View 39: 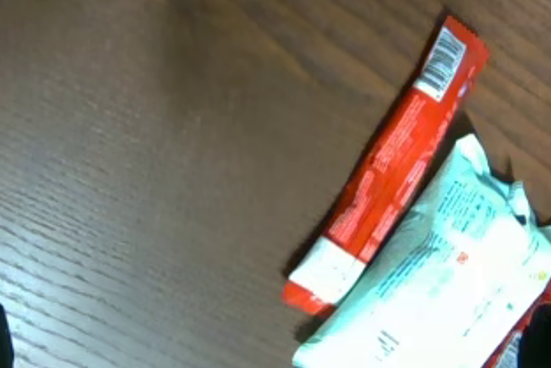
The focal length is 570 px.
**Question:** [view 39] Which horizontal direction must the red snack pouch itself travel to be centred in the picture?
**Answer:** left

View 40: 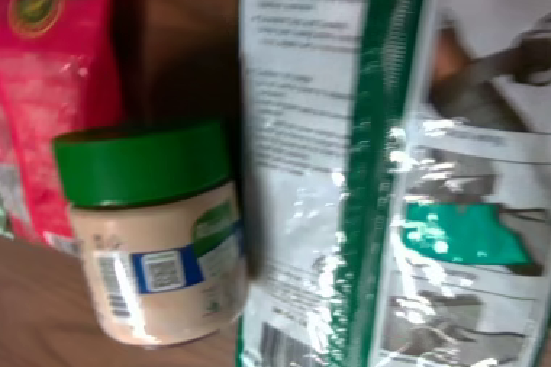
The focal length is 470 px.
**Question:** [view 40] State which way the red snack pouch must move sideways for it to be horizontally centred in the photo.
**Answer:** right

